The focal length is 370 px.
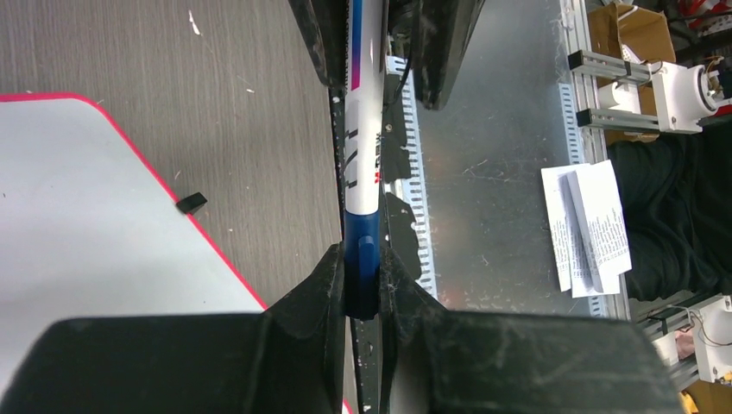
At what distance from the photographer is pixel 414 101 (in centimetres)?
52.9

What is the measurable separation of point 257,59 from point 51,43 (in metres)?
0.189

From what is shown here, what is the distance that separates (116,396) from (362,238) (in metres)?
0.084

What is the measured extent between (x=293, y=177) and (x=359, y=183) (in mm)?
341

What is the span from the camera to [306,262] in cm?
43.2

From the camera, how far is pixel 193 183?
385 millimetres

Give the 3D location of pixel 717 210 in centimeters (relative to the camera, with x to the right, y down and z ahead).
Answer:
(81.4, 0.3, 85.3)

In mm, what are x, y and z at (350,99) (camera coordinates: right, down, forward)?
(-4, -29, 99)

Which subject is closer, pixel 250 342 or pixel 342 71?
pixel 250 342

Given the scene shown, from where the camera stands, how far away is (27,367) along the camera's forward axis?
1.24 inches

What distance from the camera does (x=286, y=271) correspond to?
1.379 feet

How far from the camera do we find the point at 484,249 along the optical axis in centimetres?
56.1

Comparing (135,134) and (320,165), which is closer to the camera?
(135,134)

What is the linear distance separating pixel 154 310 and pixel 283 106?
0.265 m

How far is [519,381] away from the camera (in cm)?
3.0

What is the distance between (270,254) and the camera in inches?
16.32

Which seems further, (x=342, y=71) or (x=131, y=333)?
(x=342, y=71)
